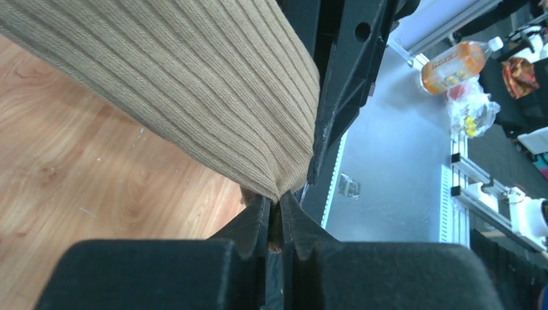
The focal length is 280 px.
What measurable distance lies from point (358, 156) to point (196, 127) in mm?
562

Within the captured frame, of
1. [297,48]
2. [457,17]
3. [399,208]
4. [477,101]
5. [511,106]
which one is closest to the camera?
[297,48]

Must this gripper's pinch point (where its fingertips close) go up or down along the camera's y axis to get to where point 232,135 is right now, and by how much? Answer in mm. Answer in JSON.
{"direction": "up", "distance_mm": 27}

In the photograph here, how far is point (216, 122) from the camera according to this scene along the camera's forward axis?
10.5 centimetres

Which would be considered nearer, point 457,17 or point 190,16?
point 190,16

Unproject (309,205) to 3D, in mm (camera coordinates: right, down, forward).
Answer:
(56, 88, 520)

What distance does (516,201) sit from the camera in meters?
0.867

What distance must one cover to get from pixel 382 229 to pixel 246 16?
1.904 feet

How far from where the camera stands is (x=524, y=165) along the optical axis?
2767 millimetres

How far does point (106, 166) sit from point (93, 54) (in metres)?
0.353

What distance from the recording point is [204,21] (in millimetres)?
96

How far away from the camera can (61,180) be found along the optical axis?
348mm

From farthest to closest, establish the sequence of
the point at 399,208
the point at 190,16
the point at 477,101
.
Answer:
the point at 477,101, the point at 399,208, the point at 190,16

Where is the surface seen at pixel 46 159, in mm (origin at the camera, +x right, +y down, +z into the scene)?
(-292, 2, 347)

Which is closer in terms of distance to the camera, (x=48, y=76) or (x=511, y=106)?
(x=48, y=76)

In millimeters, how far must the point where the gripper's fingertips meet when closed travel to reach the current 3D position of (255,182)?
35

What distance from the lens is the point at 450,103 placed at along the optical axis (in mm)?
874

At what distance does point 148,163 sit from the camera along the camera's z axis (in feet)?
1.331

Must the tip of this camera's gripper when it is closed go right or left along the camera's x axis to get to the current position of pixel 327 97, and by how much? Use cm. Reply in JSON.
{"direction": "right", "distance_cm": 2.5}

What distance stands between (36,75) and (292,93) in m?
0.416

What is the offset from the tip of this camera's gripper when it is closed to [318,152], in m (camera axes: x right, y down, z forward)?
(0.022, -0.022, 0.003)

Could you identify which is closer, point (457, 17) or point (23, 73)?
point (23, 73)

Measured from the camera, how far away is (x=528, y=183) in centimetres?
266.9

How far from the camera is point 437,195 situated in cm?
73.3

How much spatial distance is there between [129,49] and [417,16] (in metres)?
0.905

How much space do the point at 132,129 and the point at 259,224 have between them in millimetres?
384

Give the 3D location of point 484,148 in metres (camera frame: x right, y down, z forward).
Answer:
(1.770, -0.084, 2.377)
